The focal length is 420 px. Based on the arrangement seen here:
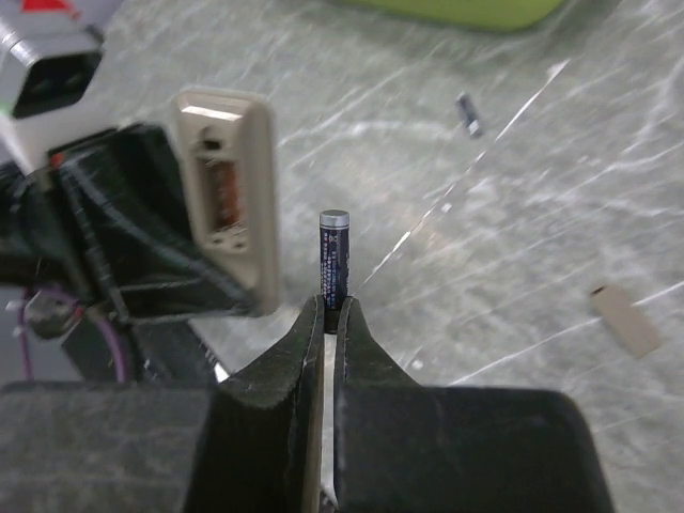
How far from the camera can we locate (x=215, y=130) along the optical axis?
0.628ft

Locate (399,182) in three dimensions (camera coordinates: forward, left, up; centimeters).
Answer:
(40.0, -4.7, 6.8)

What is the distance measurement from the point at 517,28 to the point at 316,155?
22.4 cm

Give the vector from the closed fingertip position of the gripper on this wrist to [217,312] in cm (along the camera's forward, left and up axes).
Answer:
(9.3, 7.1, -1.5)

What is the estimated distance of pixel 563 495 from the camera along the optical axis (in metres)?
0.028

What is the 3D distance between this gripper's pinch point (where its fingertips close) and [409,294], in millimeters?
235

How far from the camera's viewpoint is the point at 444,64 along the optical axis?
0.413 m

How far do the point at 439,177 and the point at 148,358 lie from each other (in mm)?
343

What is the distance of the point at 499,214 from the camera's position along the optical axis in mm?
369

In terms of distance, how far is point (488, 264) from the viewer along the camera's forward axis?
363 millimetres

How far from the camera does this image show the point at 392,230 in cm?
39.2

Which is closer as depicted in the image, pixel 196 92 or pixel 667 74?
pixel 196 92

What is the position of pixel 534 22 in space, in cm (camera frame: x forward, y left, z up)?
(39.4, -17.5, 21.9)

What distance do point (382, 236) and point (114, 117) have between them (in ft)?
1.235

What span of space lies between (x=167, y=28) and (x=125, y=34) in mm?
65

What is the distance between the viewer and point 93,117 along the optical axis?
229 mm

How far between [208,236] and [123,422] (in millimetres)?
208

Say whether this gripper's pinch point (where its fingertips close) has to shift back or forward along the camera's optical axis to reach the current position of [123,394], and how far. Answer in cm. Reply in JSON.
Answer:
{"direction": "back", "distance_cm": 11.6}

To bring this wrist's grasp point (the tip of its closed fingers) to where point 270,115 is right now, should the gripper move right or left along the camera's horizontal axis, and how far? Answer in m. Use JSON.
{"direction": "left", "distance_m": 0.031}

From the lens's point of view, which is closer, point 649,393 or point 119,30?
point 649,393

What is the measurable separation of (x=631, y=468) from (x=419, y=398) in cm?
37.1

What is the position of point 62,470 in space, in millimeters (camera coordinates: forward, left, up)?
(30, 20, -15)

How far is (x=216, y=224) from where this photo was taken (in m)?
0.227

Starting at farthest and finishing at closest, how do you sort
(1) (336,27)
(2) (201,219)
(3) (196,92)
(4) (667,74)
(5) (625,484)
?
(1) (336,27) > (4) (667,74) > (5) (625,484) > (2) (201,219) > (3) (196,92)

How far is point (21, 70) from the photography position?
0.573 ft

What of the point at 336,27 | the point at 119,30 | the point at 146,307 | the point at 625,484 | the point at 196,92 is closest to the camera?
the point at 196,92
